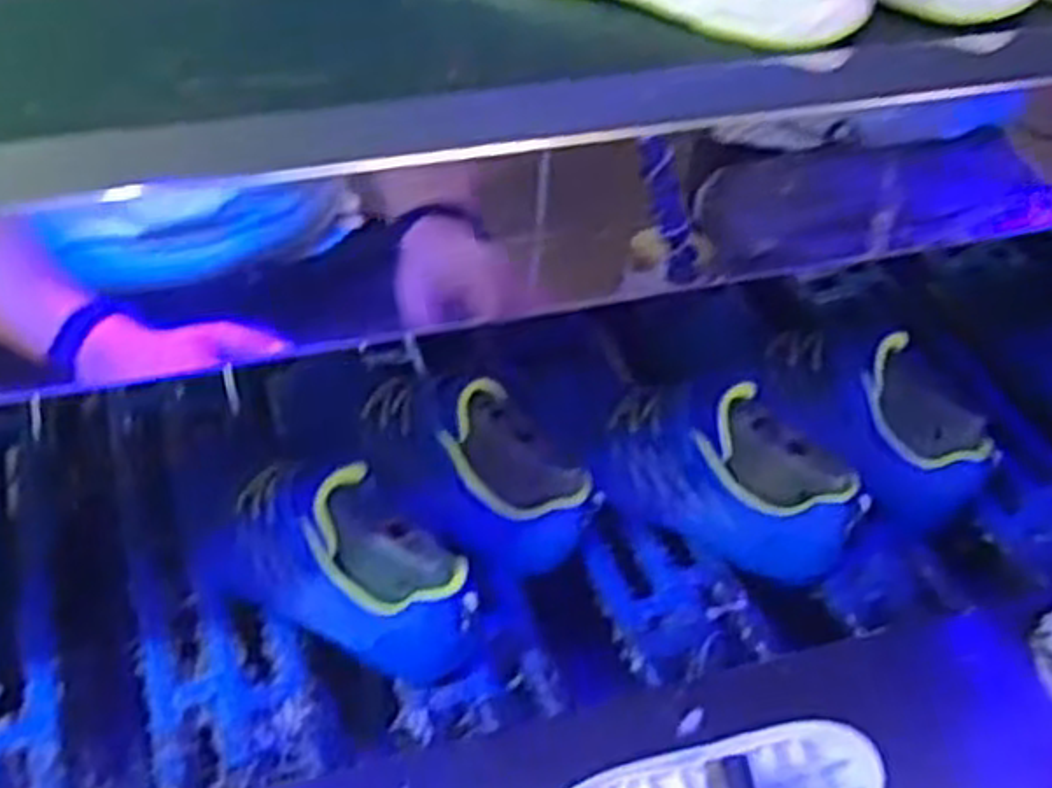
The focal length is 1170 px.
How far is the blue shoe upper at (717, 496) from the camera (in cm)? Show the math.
Edges: (614, 413), (852, 538)
True size ≈ 17.6 cm
Size in the image = √((852 - 614)² + (538 - 413)²) = 269 px
Depth = focal length · true size / size in the image = 1170 · 17.6 / 269 = 76.6 cm
